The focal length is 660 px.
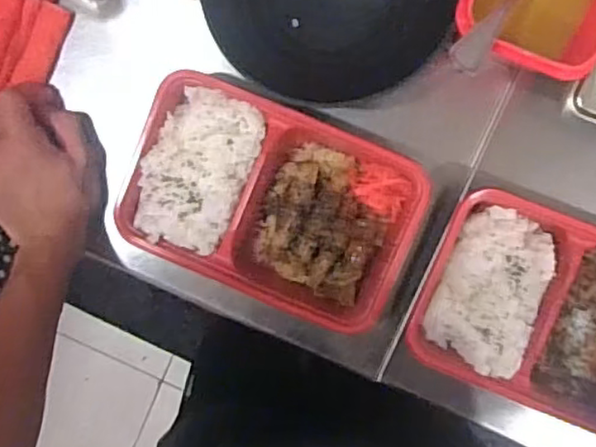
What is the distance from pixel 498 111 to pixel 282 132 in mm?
177

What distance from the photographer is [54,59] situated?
53.9 cm

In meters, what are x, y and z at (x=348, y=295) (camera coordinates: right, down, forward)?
(0.040, 0.057, 0.531)

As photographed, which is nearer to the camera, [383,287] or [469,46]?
[469,46]

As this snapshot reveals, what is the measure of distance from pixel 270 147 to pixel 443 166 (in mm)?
142

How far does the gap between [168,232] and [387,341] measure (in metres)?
0.200

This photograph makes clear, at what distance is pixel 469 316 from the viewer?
497 mm

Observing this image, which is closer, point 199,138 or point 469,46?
point 469,46

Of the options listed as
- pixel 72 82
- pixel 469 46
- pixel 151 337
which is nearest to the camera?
pixel 469 46

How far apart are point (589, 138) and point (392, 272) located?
191mm

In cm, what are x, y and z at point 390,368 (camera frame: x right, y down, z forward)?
(7.5, 11.9, 54.6)

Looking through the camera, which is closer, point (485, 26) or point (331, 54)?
point (485, 26)

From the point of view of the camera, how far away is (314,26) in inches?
20.11

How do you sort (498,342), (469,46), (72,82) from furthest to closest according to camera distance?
(72,82)
(498,342)
(469,46)

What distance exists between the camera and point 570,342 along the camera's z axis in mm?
516

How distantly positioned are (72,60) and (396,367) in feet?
1.222

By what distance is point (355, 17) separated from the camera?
508 mm

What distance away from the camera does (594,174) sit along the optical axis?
0.528 m

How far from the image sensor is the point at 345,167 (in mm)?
520

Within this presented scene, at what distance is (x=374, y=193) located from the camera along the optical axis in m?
0.514

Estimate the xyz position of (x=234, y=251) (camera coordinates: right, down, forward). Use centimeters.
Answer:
(-5.0, 2.1, 50.8)

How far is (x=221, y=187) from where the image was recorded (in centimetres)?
50.0
